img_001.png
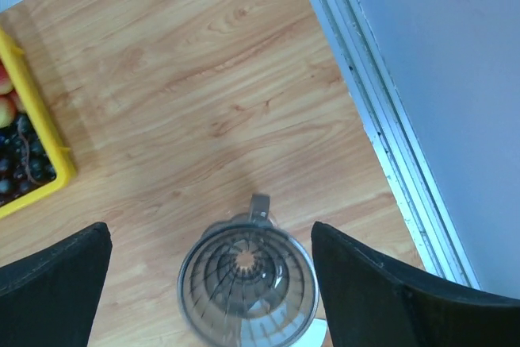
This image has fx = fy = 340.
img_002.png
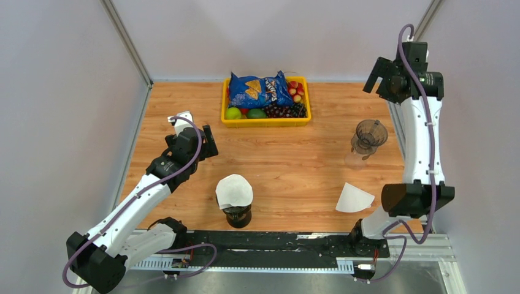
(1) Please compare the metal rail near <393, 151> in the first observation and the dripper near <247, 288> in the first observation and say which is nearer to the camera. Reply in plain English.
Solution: That would be the dripper.
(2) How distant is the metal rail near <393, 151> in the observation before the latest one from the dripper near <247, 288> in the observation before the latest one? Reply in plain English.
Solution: That's roughly 29.6 cm.
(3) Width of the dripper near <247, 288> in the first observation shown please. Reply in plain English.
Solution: Looks like 10.1 cm.
